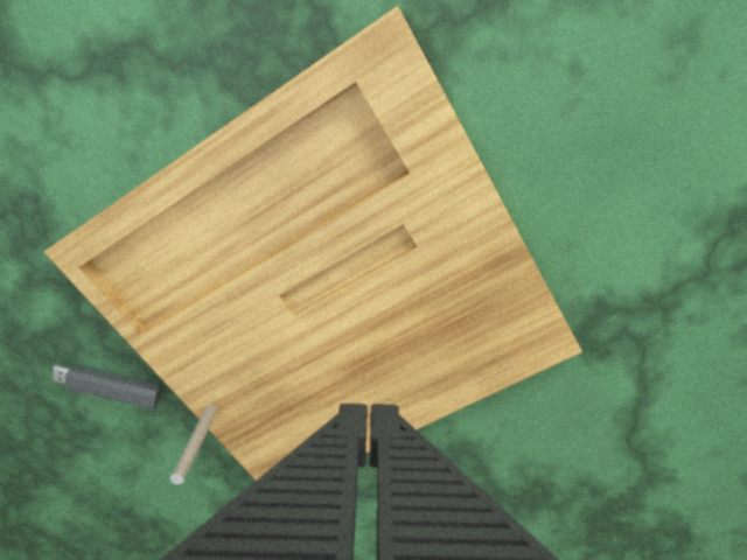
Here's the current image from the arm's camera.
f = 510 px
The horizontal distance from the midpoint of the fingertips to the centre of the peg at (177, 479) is 8.9 cm.
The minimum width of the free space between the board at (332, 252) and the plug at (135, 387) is 0.8 cm.
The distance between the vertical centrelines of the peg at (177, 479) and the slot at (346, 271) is 9.1 cm.
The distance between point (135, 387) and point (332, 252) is 11.1 cm.
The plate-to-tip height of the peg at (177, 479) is 4.1 cm.
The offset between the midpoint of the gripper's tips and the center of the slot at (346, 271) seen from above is 1.8 cm.
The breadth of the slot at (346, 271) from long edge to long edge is 1.1 cm.
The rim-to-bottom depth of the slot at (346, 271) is 0.4 cm.
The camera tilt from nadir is 24°.
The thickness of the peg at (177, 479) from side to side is 0.5 cm.
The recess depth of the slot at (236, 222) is 0.8 cm.
